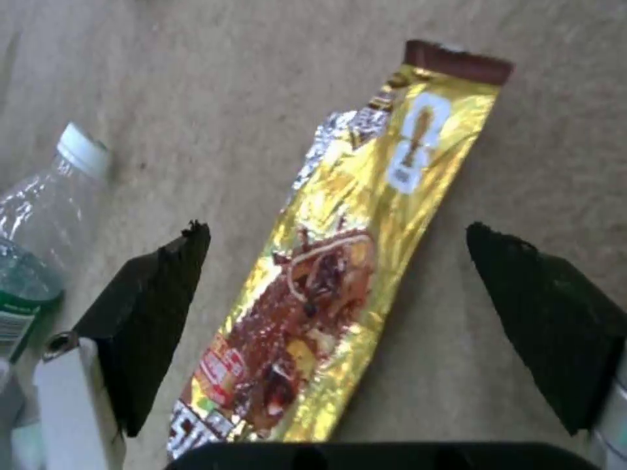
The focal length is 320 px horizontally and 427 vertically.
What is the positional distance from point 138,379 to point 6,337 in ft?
0.801

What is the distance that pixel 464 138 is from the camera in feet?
0.415

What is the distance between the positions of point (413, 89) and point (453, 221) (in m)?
0.047

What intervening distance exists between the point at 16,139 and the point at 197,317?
0.338 meters

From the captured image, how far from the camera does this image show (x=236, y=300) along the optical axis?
0.551 ft

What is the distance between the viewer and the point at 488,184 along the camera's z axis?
135mm

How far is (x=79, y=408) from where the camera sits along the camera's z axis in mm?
59

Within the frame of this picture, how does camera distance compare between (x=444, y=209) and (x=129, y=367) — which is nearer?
(x=129, y=367)

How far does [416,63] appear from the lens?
14.3cm

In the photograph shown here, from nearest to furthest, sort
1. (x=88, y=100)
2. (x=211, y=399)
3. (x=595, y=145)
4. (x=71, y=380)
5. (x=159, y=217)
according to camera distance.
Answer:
(x=71, y=380) → (x=595, y=145) → (x=211, y=399) → (x=159, y=217) → (x=88, y=100)

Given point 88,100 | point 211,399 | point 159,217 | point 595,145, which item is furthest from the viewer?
point 88,100

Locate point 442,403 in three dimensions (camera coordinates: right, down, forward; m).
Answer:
(0.051, 0.050, 0.127)

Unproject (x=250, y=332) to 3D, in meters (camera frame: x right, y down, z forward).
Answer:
(-0.032, 0.036, 0.159)

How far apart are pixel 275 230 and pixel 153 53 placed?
192 millimetres

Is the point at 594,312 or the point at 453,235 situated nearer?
the point at 594,312

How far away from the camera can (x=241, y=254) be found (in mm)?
186

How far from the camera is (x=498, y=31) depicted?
145 millimetres

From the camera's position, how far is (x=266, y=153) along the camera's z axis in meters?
0.192

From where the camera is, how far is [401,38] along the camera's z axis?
16.6 centimetres

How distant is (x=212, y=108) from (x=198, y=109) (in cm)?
1.4

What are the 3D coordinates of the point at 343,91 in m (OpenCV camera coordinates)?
(0.016, -0.060, 0.176)

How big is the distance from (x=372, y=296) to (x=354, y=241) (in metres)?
0.020

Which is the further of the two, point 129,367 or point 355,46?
point 355,46
